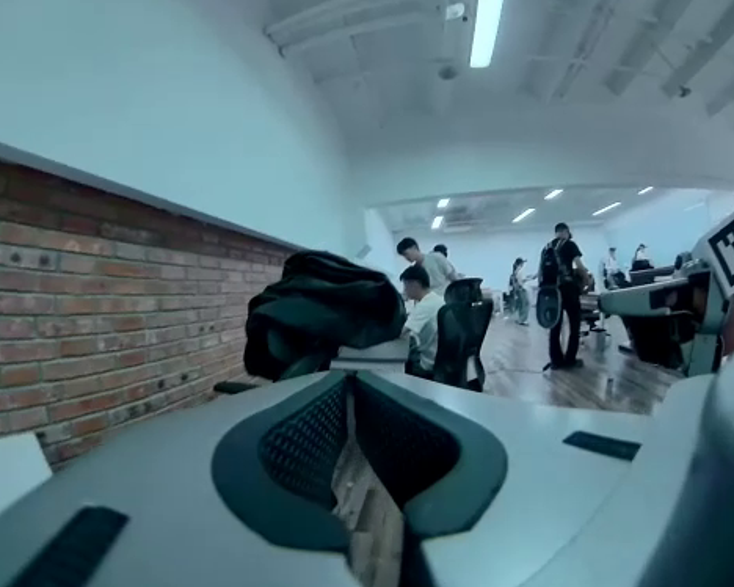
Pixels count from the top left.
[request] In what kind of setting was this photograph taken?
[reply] The photograph was taken indoors, in a large, open room resembling an office or workshop.
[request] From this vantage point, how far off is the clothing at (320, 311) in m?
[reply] It's 0.45 m away.
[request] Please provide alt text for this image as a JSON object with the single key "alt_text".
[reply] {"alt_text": "Wide-angle view of a bright indoor workspace with a partly brick wall, a dark fabric item in the foreground and several people in the background."}
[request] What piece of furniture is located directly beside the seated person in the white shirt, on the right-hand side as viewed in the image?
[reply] A black office chair is located directly to the right of the seated person.
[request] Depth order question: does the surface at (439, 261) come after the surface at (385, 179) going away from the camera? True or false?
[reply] false
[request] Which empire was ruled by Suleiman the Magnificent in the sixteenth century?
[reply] Suleiman the Magnificent ruled the Ottoman Empire.
